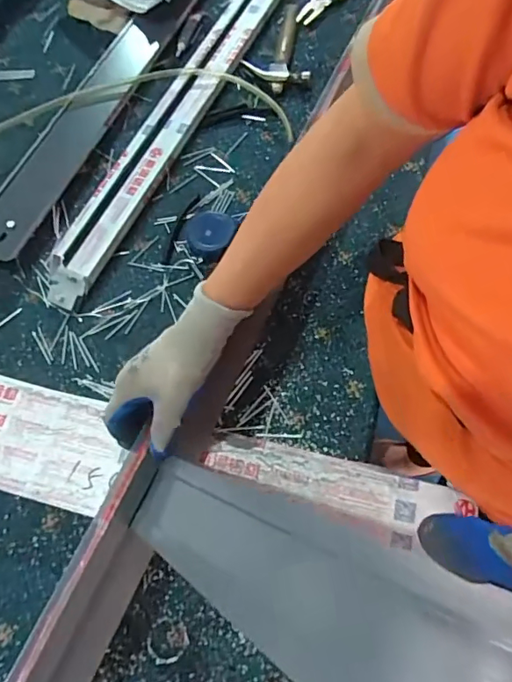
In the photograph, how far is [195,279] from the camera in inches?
25.17

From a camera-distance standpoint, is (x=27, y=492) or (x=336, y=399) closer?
(x=27, y=492)

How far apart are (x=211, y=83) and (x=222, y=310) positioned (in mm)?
470

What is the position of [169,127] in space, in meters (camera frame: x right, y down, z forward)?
(-0.123, -0.306, 0.694)

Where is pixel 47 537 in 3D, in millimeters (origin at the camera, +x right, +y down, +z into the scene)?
(-221, 207, 537)

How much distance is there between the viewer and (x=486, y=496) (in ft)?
1.435

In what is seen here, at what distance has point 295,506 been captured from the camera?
48.5cm

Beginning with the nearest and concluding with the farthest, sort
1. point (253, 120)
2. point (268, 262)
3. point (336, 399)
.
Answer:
point (268, 262) < point (336, 399) < point (253, 120)

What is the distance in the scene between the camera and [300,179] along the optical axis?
15.32 inches

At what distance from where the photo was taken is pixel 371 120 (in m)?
0.367

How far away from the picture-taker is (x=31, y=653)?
0.413 metres

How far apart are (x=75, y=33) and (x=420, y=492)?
84.8 cm

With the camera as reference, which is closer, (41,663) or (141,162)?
(41,663)

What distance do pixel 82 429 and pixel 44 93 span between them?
1.769 feet

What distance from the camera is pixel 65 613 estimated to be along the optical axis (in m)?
0.420

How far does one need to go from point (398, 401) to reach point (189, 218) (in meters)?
0.376

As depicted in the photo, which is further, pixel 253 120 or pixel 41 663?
pixel 253 120

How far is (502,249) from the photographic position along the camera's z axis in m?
0.230

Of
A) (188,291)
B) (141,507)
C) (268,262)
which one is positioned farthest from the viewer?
(188,291)

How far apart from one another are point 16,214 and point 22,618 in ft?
1.517

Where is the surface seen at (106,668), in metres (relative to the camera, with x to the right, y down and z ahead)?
(-0.143, 0.313, 0.491)

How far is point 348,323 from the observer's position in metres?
0.608

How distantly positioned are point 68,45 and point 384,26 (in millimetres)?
685
